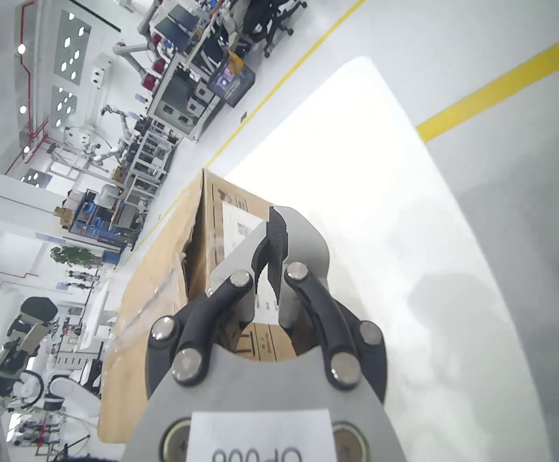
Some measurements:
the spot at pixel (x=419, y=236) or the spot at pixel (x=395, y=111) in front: spot at pixel (x=419, y=236)
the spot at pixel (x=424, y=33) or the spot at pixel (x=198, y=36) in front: spot at pixel (x=424, y=33)
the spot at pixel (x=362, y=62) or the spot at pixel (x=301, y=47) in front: spot at pixel (x=362, y=62)
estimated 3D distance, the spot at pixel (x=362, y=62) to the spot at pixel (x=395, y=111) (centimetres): 14.4
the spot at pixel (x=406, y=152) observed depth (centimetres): 23.4
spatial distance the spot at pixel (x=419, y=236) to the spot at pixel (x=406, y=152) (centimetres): 10.1
